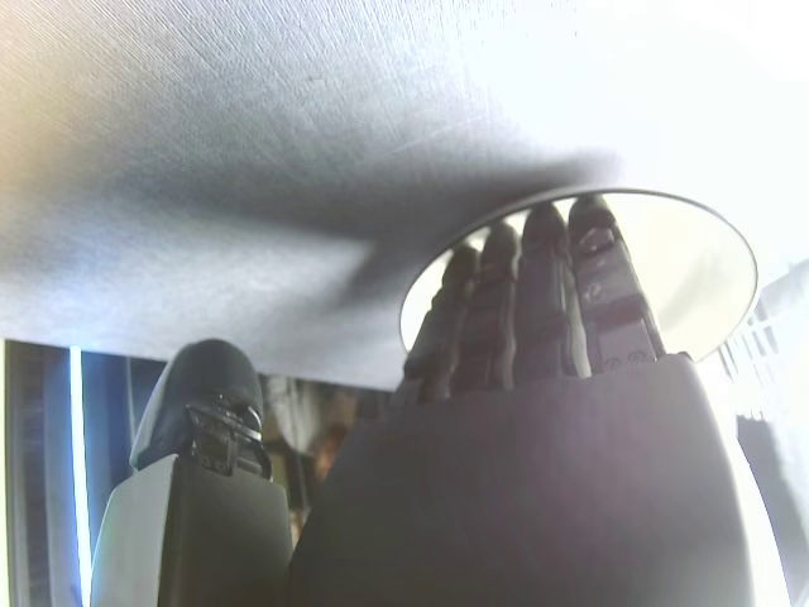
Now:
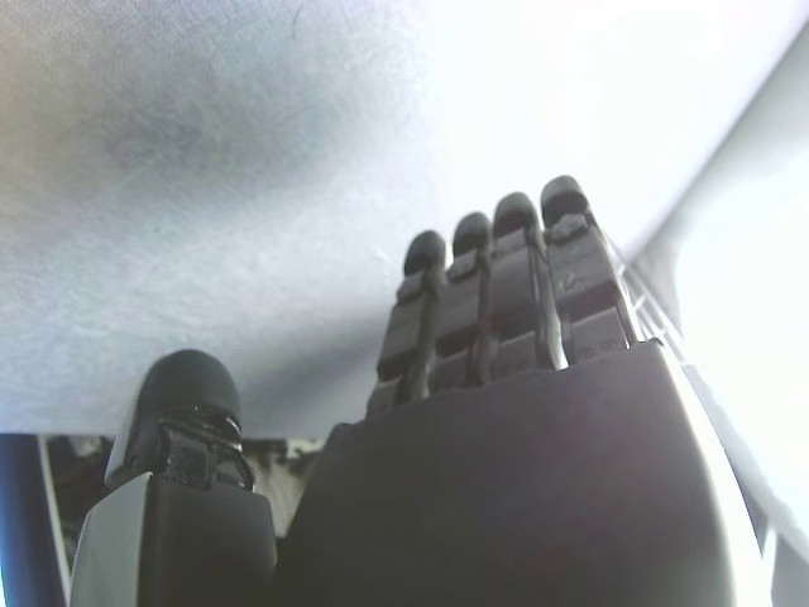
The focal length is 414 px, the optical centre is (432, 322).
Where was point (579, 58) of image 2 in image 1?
out of view
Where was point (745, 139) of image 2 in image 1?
out of view
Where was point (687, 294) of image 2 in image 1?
out of view
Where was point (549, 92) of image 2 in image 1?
out of view
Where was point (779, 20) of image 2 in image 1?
out of view
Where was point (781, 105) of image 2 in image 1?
out of view
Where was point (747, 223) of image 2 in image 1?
out of view
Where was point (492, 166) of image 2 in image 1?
[747, 195]
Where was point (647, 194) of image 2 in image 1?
out of view
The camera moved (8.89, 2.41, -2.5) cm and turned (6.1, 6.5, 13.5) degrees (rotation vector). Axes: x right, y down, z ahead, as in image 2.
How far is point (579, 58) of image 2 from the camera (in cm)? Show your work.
Same point in image 1: out of view, so can't triangulate
Depth by eye: about 23.4 cm
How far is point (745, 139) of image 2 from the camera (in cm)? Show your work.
Same point in image 1: out of view, so can't triangulate
Depth by eye: about 40.8 cm
